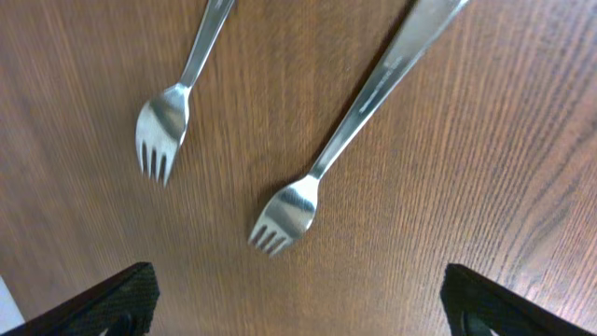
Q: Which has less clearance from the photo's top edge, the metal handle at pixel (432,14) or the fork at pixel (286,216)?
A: the metal handle
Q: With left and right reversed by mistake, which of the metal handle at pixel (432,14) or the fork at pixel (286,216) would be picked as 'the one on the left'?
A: the metal handle
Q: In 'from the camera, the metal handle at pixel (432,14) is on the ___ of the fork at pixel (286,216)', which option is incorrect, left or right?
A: left
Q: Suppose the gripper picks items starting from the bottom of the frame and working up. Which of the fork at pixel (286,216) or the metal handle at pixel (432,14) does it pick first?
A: the fork
